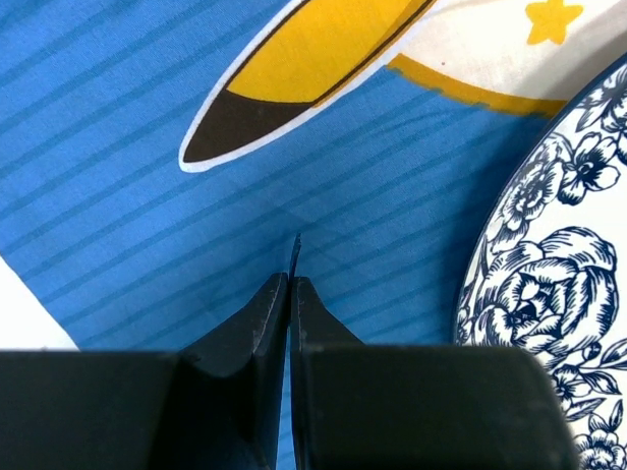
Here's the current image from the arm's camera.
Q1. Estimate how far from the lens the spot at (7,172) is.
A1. 13.7 centimeters.

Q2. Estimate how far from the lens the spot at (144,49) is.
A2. 12.5 centimeters.

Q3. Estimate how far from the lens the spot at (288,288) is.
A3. 14.9 centimeters.

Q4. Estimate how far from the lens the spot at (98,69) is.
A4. 12.7 centimeters.

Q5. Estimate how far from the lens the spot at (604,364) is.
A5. 16.5 centimeters.

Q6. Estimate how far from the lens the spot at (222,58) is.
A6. 12.6 centimeters.

